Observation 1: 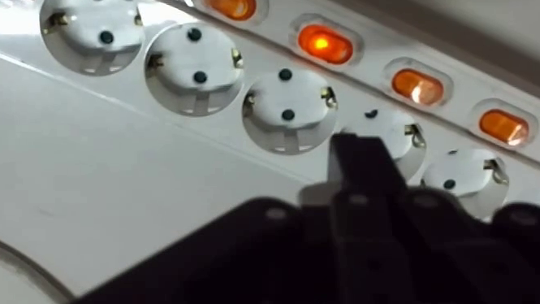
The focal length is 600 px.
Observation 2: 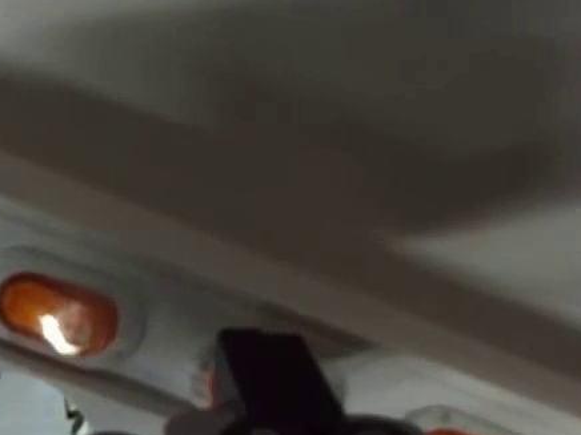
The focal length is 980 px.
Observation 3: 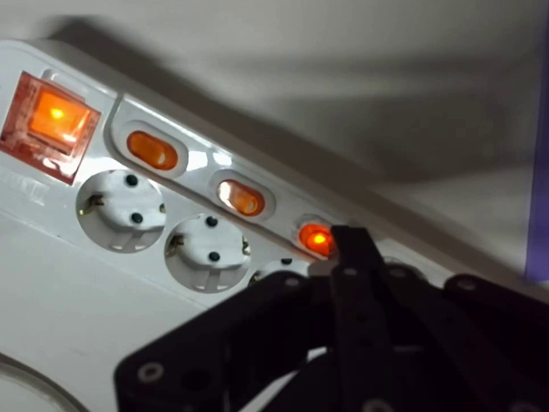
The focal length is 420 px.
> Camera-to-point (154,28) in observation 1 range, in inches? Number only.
8.8
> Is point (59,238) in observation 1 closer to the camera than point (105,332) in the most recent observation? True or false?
false
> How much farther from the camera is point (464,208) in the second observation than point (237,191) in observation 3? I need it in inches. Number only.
1.4
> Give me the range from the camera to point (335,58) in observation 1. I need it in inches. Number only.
9.2
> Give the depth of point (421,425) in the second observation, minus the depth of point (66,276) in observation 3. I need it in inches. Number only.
-2.0
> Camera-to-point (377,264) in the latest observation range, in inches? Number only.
5.4
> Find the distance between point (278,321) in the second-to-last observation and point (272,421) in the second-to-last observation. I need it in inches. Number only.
1.7
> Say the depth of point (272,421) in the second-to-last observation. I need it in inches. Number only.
5.3
